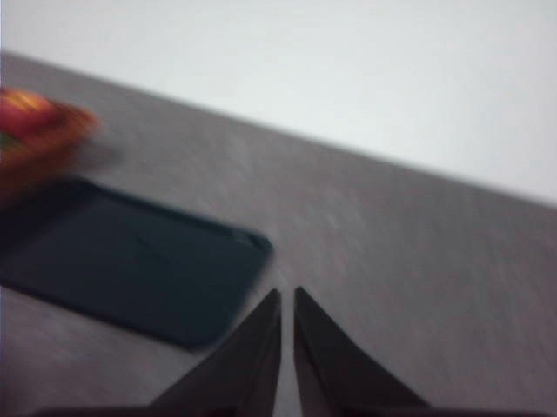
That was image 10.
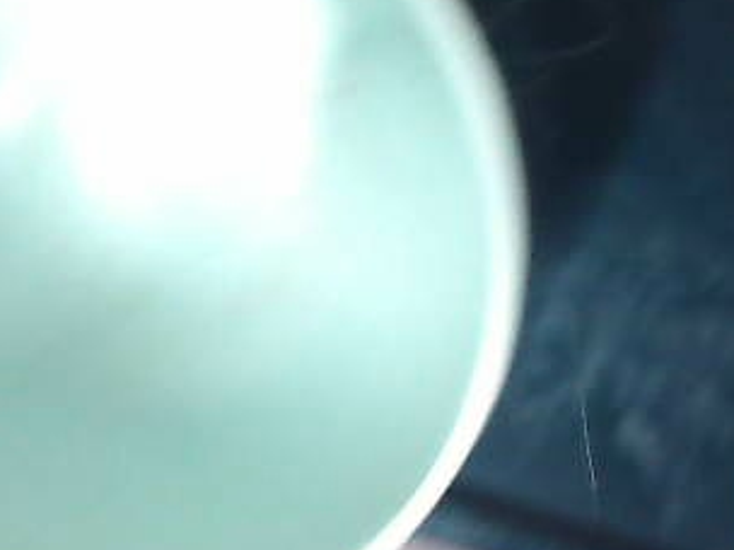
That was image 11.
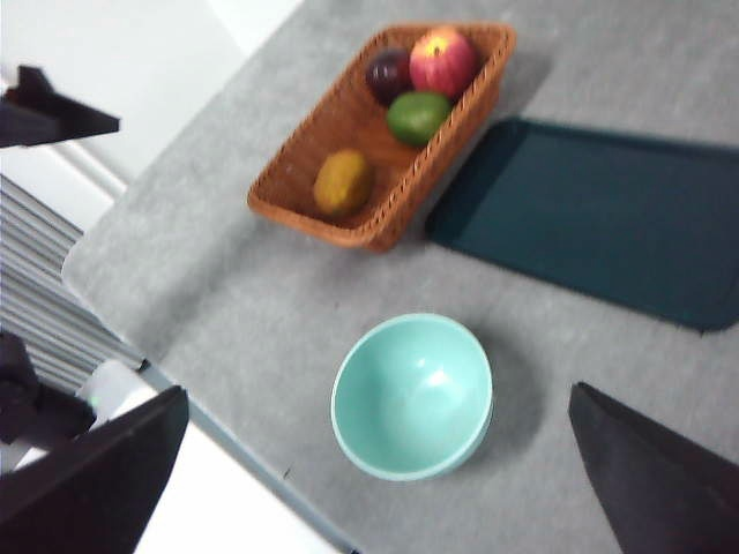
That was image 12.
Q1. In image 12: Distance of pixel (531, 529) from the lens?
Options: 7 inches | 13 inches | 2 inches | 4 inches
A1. 13 inches

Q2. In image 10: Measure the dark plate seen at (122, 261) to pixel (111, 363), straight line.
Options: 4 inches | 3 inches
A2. 4 inches

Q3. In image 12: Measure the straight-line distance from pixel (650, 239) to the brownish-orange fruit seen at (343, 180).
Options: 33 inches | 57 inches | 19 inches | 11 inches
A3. 11 inches

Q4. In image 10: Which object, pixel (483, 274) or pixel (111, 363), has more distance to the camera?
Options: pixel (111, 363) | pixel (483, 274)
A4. pixel (483, 274)

